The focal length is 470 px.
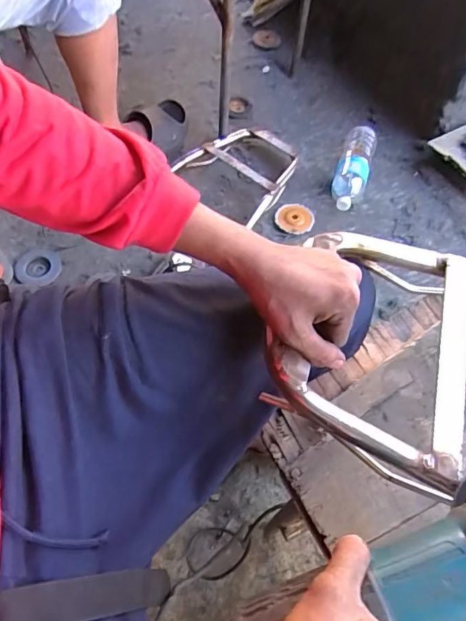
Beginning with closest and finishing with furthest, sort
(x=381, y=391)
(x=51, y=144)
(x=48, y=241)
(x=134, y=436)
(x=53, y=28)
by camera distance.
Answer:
(x=51, y=144)
(x=134, y=436)
(x=381, y=391)
(x=53, y=28)
(x=48, y=241)

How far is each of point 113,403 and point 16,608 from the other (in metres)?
0.160

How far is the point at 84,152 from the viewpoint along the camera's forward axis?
34.9 cm

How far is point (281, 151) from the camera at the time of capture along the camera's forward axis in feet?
4.188

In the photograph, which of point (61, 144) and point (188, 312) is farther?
point (188, 312)

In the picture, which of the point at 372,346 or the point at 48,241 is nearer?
the point at 372,346

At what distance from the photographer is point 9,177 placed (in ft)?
1.112

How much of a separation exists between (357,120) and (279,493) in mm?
1003

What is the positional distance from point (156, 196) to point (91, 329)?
0.404 feet

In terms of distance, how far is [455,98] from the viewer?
3.924ft

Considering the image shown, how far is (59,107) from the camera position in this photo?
1.161ft

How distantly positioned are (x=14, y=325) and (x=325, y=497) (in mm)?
323

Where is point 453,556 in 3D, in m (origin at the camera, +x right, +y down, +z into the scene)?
(0.134, 0.150, 0.265)

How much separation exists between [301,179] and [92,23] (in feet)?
1.849

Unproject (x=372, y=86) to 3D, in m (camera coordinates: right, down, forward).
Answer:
(0.426, -0.664, 1.545)

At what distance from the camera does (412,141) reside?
1.312 m

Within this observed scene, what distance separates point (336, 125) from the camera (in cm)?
133.4

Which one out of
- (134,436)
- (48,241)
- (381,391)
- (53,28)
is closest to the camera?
(134,436)

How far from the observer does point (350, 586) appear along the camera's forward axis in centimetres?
25.2

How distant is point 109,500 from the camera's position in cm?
36.5

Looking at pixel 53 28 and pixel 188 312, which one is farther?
pixel 53 28

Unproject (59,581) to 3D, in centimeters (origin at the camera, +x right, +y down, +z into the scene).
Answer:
(-12.5, 19.8, 31.8)

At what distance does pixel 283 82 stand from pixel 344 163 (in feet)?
1.421
